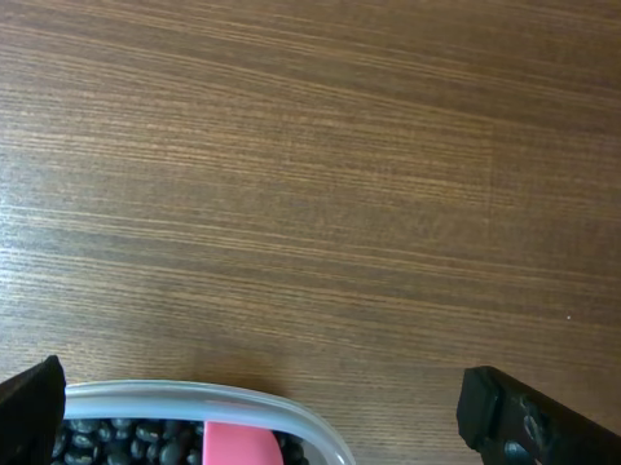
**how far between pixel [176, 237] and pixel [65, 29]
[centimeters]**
approximately 14.1cm

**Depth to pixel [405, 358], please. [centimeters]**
approximately 25.1cm

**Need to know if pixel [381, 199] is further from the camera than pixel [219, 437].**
yes

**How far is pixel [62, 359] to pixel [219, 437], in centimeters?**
approximately 11.3cm

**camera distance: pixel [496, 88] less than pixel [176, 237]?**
no

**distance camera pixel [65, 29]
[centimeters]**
approximately 23.3cm

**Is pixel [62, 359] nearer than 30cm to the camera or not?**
yes

